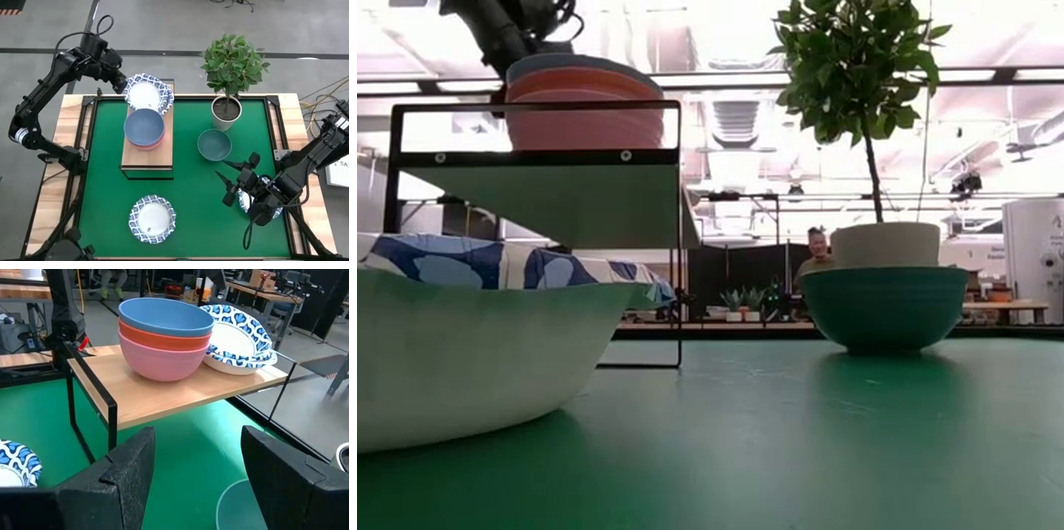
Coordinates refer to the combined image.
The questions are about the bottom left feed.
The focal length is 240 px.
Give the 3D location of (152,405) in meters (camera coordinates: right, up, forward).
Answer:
(-0.031, -0.009, 0.338)

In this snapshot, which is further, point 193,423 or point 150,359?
point 193,423

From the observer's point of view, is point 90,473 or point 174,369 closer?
point 90,473

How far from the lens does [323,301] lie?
4.53 meters

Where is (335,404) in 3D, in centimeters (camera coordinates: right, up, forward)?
(178.0, -5.2, 254.6)

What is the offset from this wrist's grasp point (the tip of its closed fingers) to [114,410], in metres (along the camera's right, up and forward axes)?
(-0.083, 0.005, 0.171)

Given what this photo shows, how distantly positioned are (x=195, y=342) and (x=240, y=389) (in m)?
0.14

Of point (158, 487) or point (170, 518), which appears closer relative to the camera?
point (170, 518)

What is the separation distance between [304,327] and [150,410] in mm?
5670

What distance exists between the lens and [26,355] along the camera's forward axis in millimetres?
695

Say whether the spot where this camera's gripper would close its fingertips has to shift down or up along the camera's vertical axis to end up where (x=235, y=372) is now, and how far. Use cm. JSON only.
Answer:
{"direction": "up", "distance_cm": 6.8}

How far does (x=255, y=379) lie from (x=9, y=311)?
9.546 feet

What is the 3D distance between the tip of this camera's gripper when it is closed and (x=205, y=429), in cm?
44.6

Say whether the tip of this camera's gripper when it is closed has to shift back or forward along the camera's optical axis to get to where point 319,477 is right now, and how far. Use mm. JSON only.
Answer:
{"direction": "back", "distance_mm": 47}

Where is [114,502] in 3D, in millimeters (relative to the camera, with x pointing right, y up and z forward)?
(-14, -24, 56)

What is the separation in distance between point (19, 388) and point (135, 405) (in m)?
0.39

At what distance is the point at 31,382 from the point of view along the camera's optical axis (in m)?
0.59

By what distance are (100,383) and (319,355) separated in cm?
445.8

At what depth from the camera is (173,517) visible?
36.1 centimetres

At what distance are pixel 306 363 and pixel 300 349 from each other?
2.104ft

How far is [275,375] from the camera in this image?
490 mm

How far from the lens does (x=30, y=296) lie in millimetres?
1303

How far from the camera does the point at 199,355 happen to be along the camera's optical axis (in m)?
0.36

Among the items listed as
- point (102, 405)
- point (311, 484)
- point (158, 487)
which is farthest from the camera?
point (158, 487)

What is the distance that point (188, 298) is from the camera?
516.7 cm

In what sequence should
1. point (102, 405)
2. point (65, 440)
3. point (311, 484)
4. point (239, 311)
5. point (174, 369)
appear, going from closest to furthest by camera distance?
point (311, 484)
point (102, 405)
point (174, 369)
point (65, 440)
point (239, 311)

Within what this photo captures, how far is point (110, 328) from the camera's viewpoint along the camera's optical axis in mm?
3248
